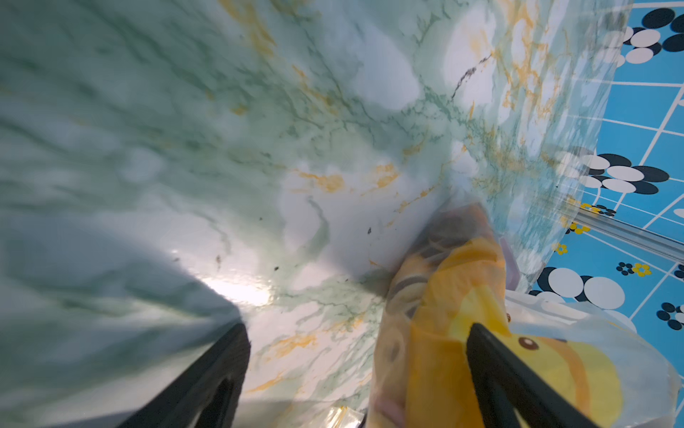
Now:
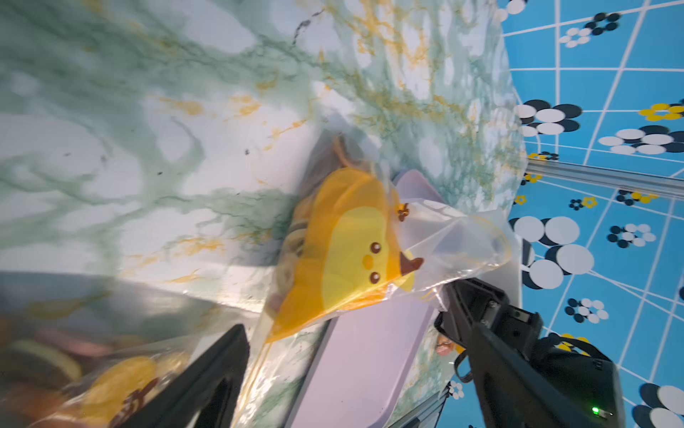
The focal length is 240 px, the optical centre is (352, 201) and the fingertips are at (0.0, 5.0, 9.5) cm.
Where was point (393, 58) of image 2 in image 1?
[527, 111]
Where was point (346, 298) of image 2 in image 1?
out of view
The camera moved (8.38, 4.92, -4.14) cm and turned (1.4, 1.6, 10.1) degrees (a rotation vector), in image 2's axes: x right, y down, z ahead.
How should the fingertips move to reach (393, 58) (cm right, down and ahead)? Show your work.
In image 1: (527, 111)
Lens distortion: small
With the camera's turn undone = (527, 111) rotated by (-1.4, -1.6, -10.1) degrees = (498, 91)
Parallax in x = 498 - 393 = 105 px
Pixels from centre = 498 - 352 = 146 px
Depth = (focal length × move right - pixels from centre × move ahead) / parallax = (240 × 8.38 - 146 × (-4.14)) / 105 = (2011.2 - (-604.44)) / 105 = 2615.64 / 105 = 24.9 cm
Right of the camera ≈ 4.2 cm
Down from the camera ≈ -13.9 cm
Offset = (right, down, depth) - fingertips = (4.2, -13.9, 24.9) - (0.0, 5.0, 9.5) = (4.2, -18.9, 15.4) cm
If I closed now, would that point be between the fingertips? no
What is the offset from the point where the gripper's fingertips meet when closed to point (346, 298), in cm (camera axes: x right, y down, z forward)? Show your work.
In image 1: out of view, so can't triangulate
Estimated depth ≈ 15.5 cm
Right of the camera ≈ -0.4 cm
Down from the camera ≈ 5.9 cm
Offset = (right, down, depth) - fingertips = (-0.4, 5.9, 15.5) - (0.0, 5.0, 9.5) = (-0.4, 0.9, 6.0) cm
If I closed now, would that point be between the fingertips? no
